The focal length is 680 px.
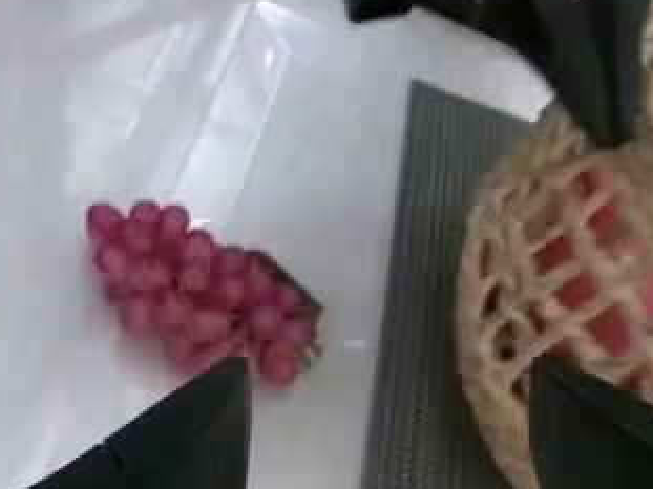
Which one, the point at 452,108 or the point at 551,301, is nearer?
the point at 551,301

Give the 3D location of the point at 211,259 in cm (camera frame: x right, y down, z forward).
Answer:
(-5.6, 0.7, 33.2)

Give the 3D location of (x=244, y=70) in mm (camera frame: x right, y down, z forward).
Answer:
(-58, -125, 498)

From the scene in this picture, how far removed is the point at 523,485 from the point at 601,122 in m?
0.175

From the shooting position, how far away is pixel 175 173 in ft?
1.378

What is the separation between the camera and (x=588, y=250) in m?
0.274

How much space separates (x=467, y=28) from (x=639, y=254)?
1.406 ft

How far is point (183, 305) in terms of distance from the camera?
0.324 m

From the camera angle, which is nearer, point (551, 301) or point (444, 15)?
point (551, 301)

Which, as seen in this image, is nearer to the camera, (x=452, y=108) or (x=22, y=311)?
(x=22, y=311)

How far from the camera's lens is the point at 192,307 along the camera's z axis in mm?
324

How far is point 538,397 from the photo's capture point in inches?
3.91

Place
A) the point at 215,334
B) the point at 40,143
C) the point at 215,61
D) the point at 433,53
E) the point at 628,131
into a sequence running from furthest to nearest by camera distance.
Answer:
1. the point at 433,53
2. the point at 215,61
3. the point at 40,143
4. the point at 215,334
5. the point at 628,131

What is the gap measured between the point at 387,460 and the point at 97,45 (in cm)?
33.0

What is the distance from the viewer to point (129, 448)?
0.073 metres

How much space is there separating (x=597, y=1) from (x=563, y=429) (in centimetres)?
20.7

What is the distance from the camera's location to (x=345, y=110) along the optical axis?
1.662ft

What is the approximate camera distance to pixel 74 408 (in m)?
0.314

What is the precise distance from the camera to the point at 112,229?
0.337 m

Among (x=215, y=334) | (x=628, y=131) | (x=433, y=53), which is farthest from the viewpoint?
(x=433, y=53)

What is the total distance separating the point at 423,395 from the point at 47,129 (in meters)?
0.269

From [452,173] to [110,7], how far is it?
10.71 inches

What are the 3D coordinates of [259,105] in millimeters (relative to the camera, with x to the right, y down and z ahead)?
(-46, -96, 481)
